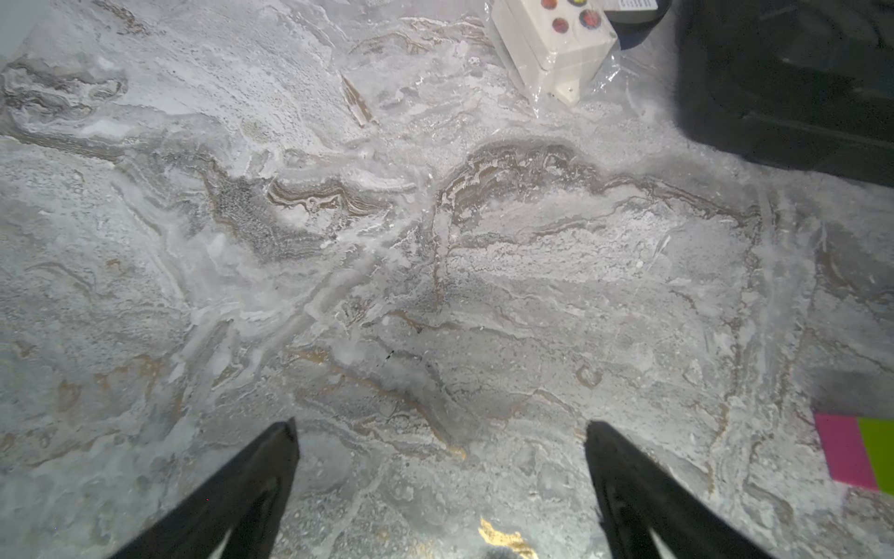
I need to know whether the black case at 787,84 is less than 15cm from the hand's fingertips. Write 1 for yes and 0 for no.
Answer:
0
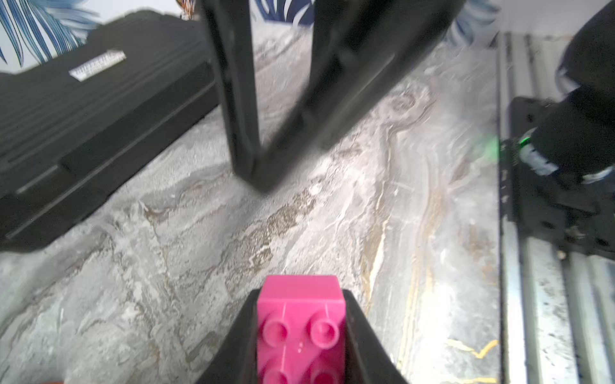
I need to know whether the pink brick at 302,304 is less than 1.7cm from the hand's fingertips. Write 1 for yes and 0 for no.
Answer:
0
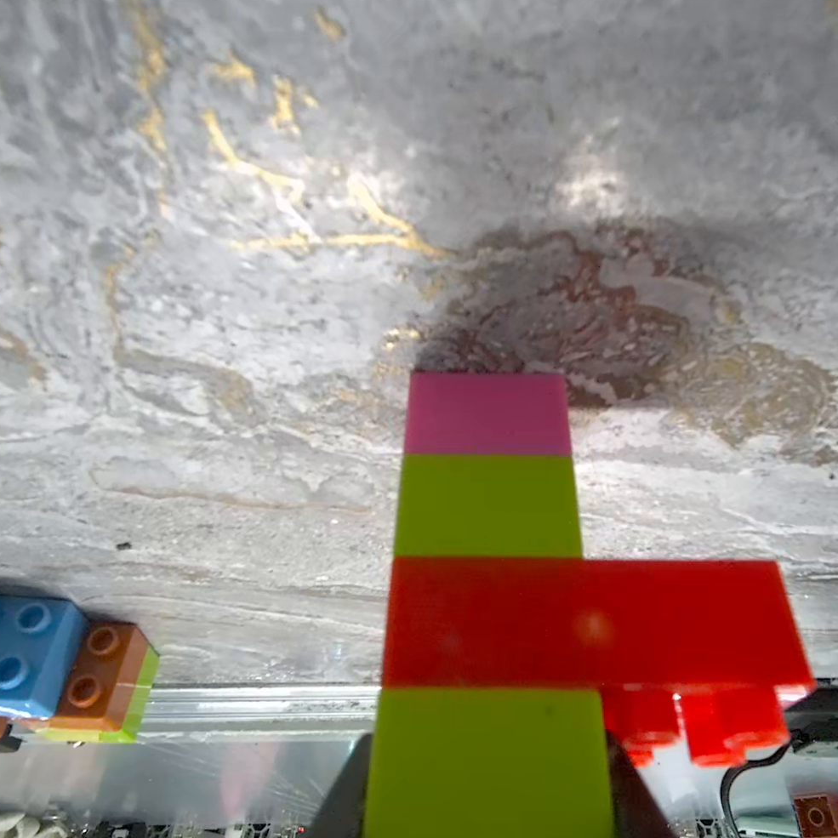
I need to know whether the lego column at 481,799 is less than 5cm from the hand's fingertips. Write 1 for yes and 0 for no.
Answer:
1
